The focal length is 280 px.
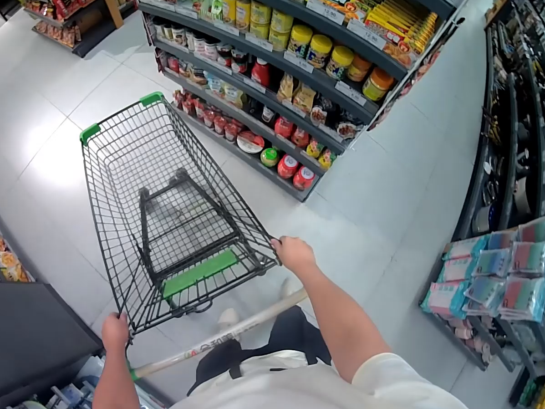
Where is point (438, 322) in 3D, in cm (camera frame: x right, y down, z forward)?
(114.3, 74.5, 151.6)

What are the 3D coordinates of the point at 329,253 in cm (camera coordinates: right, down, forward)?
(36.1, 30.4, 172.9)

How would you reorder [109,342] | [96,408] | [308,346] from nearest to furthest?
[96,408] → [109,342] → [308,346]

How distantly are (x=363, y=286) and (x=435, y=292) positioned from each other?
1.574 ft

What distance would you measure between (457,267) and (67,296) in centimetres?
230.2

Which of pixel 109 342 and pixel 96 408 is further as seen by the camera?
pixel 109 342

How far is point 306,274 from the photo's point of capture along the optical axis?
0.58 m

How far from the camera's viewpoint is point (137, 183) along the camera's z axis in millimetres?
1129

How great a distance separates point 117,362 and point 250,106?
114.2 cm

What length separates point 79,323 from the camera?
1173 mm

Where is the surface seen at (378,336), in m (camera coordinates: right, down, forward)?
(0.164, 0.188, 0.363)

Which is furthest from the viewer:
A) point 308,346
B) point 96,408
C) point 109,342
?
point 308,346

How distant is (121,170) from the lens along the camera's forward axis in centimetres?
112.9

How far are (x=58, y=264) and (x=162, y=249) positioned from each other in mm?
835

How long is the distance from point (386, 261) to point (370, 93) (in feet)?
4.10

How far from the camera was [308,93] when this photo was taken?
0.94 metres

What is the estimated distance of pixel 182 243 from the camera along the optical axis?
1126 millimetres

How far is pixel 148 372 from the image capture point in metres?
0.53

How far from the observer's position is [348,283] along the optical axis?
1.66 metres

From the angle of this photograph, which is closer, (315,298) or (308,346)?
(315,298)

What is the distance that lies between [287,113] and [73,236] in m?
1.37

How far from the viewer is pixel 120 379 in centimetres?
40.0
